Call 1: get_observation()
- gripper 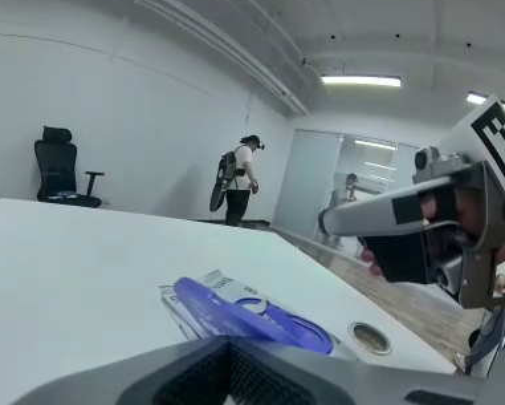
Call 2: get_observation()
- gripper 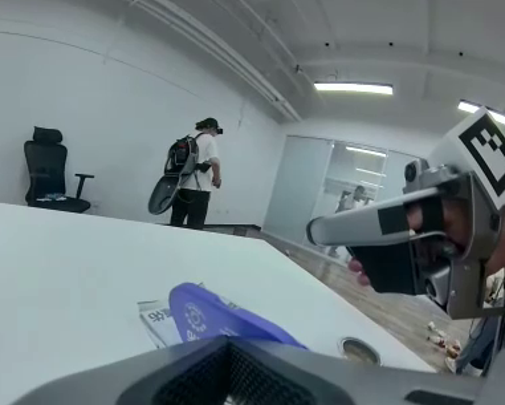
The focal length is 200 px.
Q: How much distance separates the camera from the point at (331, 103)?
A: ~415 cm
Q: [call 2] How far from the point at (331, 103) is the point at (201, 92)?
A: ~278 cm
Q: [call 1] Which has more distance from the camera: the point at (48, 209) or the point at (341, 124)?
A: The point at (341, 124)
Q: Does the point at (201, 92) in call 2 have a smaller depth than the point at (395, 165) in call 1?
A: Yes
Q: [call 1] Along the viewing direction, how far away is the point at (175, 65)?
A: ~238 cm
